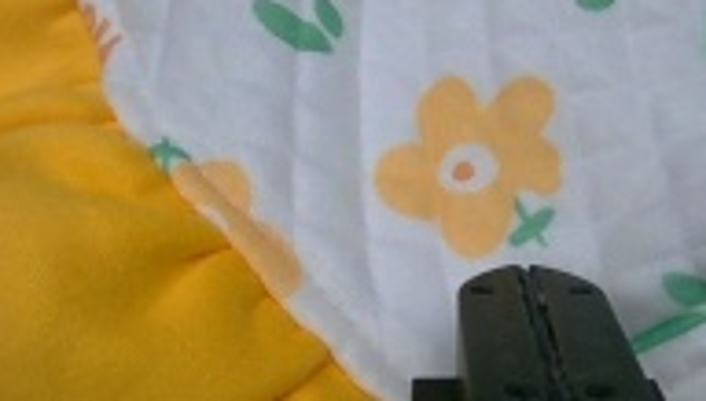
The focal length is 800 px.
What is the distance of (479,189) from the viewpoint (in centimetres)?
12.0

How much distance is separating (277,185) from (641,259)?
0.184ft

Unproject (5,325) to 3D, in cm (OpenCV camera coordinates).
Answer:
(-4.6, 1.7, 11.2)

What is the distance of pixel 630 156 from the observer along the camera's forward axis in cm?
11.5

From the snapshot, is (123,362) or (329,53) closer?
(123,362)

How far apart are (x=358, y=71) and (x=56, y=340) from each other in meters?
0.062

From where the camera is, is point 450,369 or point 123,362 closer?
point 450,369

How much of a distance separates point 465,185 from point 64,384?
0.206 feet

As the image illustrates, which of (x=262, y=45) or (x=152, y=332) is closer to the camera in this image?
(x=152, y=332)

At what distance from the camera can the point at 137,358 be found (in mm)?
114

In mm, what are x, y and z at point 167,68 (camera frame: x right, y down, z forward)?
(-30, -21, 139)

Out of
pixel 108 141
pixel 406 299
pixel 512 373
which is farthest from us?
pixel 108 141

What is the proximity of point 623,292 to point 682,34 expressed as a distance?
0.051 metres

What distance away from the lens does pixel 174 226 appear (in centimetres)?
12.5

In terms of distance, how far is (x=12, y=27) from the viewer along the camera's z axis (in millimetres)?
159

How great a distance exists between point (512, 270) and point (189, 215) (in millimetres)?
55

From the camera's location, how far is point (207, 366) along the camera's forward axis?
0.375ft

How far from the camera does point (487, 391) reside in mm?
73

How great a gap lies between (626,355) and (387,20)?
0.081 m

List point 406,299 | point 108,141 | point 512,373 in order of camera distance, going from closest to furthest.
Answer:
1. point 512,373
2. point 406,299
3. point 108,141

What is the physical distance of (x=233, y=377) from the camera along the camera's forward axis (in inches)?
4.49

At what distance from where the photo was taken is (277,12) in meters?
0.141

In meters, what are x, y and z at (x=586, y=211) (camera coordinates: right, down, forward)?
(0.030, 0.001, 0.101)
